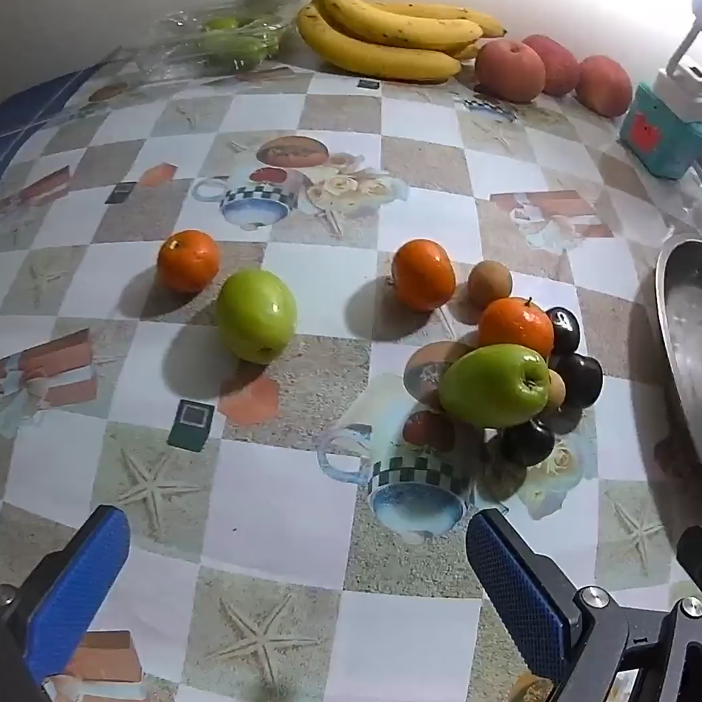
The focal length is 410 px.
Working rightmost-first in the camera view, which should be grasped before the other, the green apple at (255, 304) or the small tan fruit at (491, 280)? the small tan fruit
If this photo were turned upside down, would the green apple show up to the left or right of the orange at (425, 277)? right
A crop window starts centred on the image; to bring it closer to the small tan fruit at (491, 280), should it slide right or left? right
